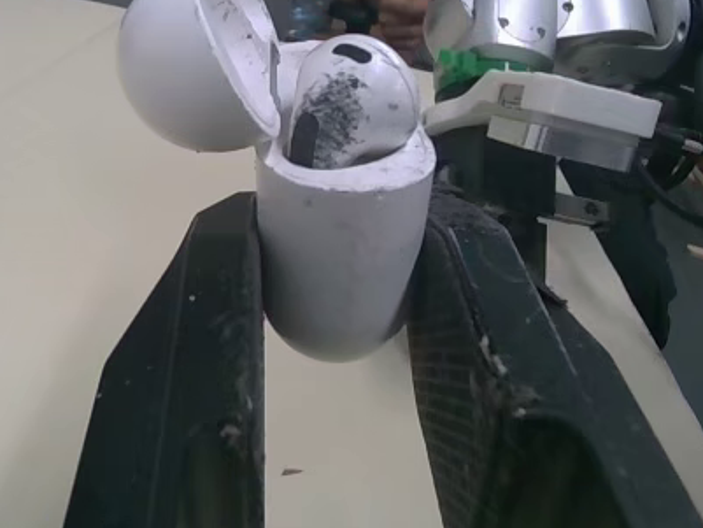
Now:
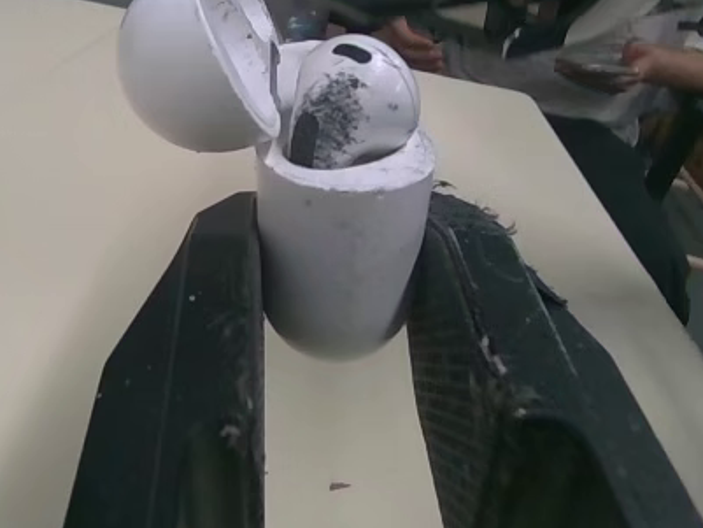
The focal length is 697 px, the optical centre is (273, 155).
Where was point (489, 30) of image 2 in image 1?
moved
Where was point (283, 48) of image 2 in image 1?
on the gripper
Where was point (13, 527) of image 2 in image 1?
out of view
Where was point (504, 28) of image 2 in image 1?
moved
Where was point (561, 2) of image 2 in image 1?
moved
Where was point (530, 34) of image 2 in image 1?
moved
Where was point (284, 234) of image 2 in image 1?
on the gripper
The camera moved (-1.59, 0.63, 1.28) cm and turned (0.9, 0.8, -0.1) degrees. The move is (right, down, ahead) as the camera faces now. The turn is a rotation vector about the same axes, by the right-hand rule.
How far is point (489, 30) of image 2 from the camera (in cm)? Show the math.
Same point in image 1: it moved, so can't triangulate
Estimated depth ≈ 17.8 cm
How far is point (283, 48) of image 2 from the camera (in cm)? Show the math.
Same point in image 1: it moves with the camera, so can't triangulate
Estimated depth ≈ 8.3 cm
